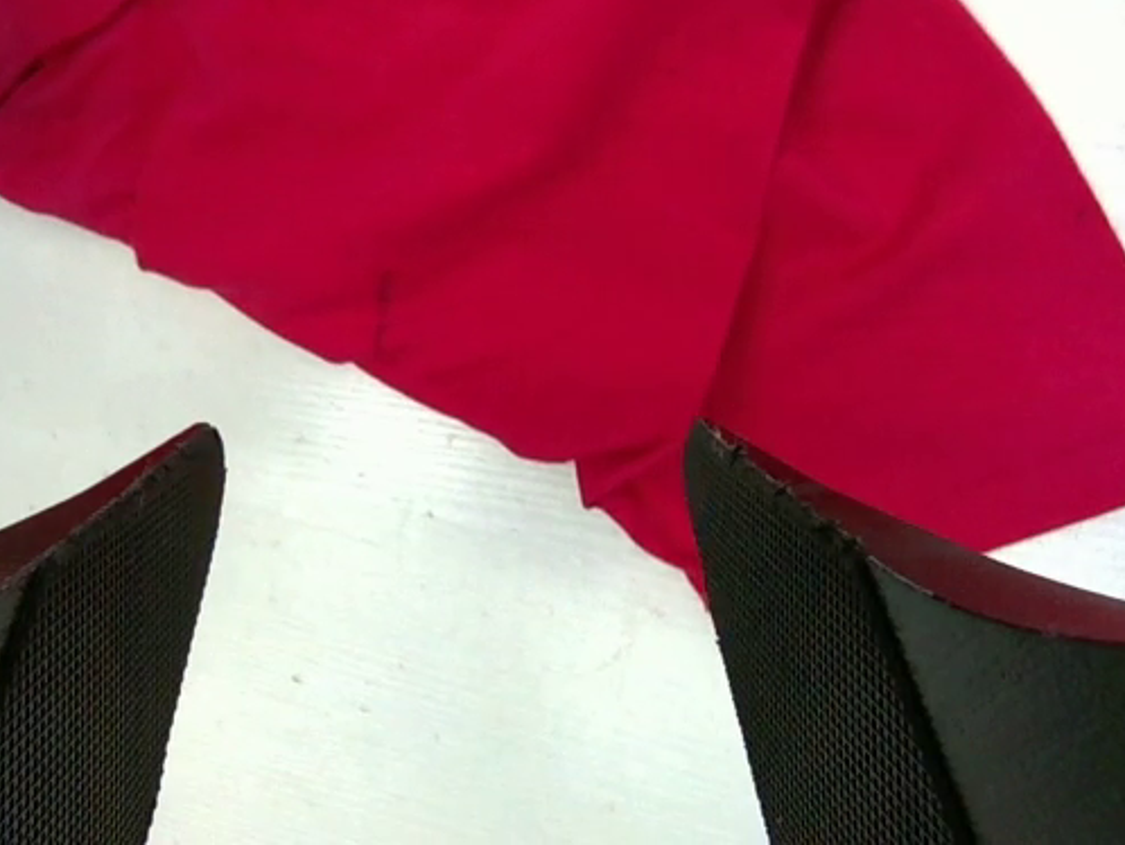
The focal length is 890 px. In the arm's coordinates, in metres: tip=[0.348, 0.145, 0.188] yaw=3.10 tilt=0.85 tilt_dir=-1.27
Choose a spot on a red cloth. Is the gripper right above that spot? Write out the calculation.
Red cloth: at (538, 82)
Spot straight below the gripper: (631, 329)
Offset right in the image ≈ -0.030 m
Offset up in the image ≈ 0.082 m
Image right, in the arm's axes = (cos(yaw), sin(yaw)) = (cos(3.10), sin(3.10)) = (-0.999, 0.042)
Image up, in the arm's axes = (-sin(yaw), cos(yaw)) = (-0.042, -0.999)
Move = offset right * image right + offset up * image up = -0.030 * (-0.999, 0.042) + 0.082 * (-0.042, -0.999) = (0.027, -0.083) m
Goal = tip + move = (0.348, 0.145) + (0.027, -0.083) = (0.375, 0.062) m
Length of the move = sqrt(0.027^2 + (-0.083)^2) = 0.087 m
Lined up (within 0.02 m)? 0.087 >= 0.02, so no
